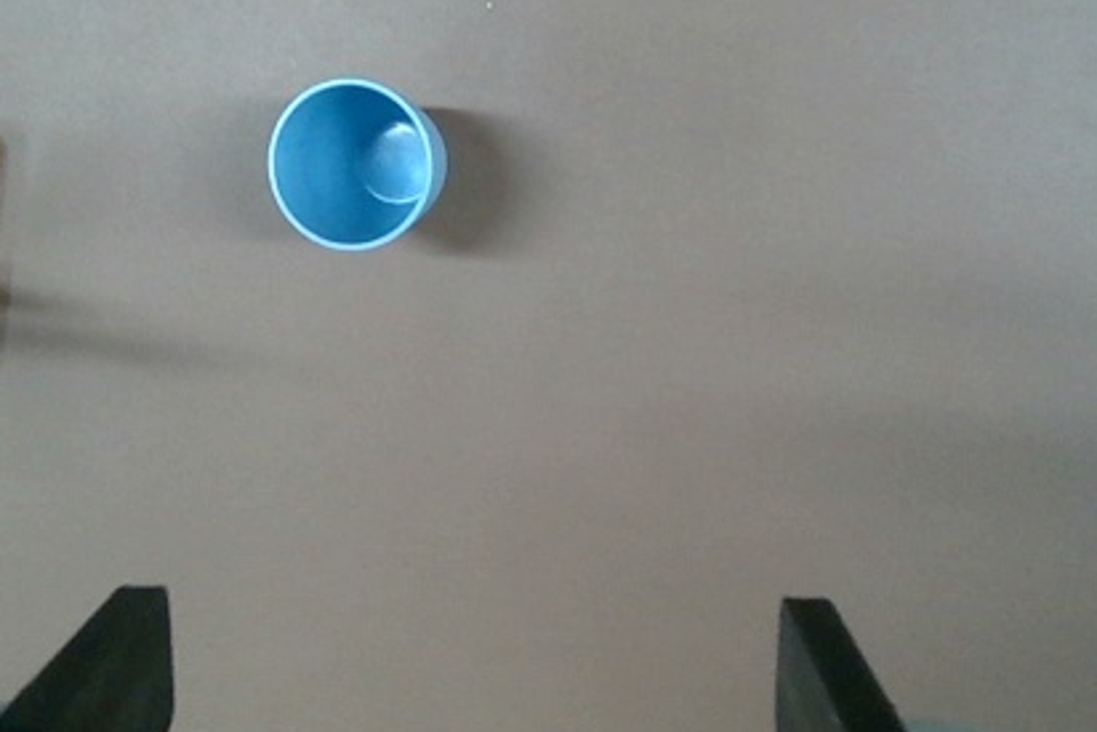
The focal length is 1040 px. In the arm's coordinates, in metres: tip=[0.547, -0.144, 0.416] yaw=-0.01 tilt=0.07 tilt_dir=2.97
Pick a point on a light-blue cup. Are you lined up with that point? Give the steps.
Light-blue cup: pixel (358, 161)
Going straight down, the gripper lands at: (579, 316)
Gap right in the picture ≈ -0.123 m
Gap up in the picture ≈ 0.090 m
Picture right, in the arm's axes = (cos(yaw), sin(yaw)) = (cos(-0.01), sin(-0.01)) = (1.000, -0.010)
Picture up, in the arm's axes = (-sin(yaw), cos(yaw)) = (0.010, 1.000)
Move = gap right × picture right + gap up × picture up = -0.123 × (1.000, -0.010) + 0.090 × (0.010, 1.000) = (-0.122, 0.091) m
Target = tip + move = (0.547, -0.144) + (-0.122, 0.091) = (0.425, -0.053) m
Distance to move = √((-0.122)² + 0.091²) = 0.152 m
Lined up (within 0.02 m)? 0.152 ≥ 0.02, so no
